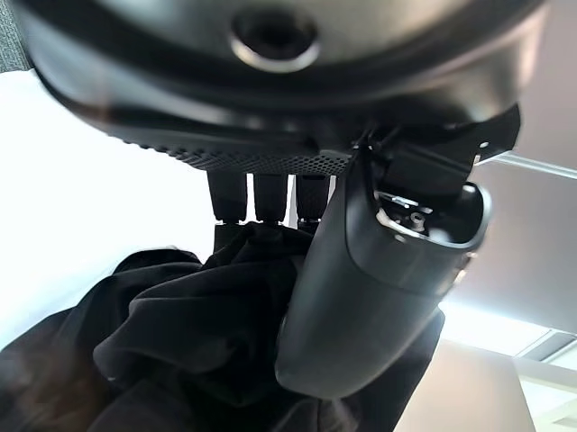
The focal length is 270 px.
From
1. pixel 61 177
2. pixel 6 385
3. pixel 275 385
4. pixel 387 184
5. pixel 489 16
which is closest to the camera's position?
pixel 489 16

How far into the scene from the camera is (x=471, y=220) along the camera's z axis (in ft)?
0.204

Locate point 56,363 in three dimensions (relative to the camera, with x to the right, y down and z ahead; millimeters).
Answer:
(-136, 76, 150)

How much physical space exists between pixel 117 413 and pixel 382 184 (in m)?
0.132

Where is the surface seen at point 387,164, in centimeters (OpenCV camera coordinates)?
(1.9, -1.4, 6.0)

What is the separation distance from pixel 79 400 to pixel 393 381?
6.38 inches

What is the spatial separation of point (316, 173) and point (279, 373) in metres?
0.070

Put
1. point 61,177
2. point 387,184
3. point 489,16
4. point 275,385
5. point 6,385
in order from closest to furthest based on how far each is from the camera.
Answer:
point 489,16 → point 387,184 → point 275,385 → point 6,385 → point 61,177

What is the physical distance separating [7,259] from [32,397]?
88mm

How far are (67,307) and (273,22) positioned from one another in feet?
0.765

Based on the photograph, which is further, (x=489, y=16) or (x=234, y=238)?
(x=234, y=238)

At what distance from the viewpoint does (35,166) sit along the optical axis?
0.727ft

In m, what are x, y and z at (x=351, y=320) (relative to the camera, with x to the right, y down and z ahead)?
(0.012, 0.023, 0.067)

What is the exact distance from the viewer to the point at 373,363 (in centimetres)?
7.5

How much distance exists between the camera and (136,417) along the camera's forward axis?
0.345 feet

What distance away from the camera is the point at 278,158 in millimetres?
82

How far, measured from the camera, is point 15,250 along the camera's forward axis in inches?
7.09

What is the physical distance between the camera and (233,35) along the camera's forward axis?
4.2 cm

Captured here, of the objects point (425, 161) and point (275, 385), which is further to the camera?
point (275, 385)

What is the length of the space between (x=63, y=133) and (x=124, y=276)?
0.605 feet

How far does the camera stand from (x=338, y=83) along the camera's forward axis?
4.8 cm

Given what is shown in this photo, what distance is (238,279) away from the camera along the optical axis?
0.344 ft

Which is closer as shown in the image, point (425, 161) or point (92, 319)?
point (425, 161)
